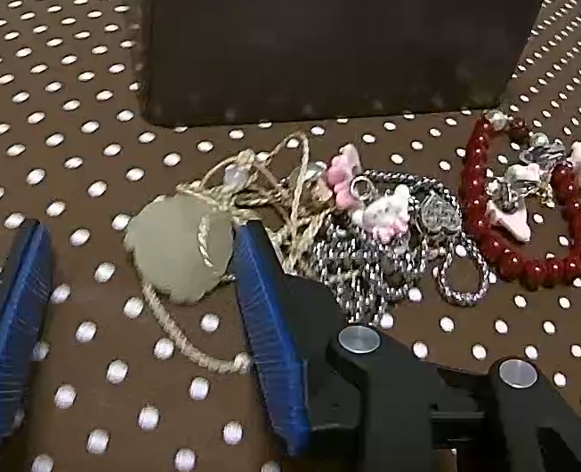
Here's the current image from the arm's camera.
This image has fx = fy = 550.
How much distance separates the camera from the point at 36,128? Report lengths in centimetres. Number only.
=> 14.4
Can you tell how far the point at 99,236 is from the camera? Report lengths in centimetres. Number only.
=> 12.8
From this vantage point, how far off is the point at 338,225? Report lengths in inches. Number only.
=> 5.3
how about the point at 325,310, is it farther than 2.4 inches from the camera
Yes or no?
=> Yes
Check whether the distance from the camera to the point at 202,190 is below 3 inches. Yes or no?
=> No
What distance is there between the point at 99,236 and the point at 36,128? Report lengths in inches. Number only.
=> 1.7
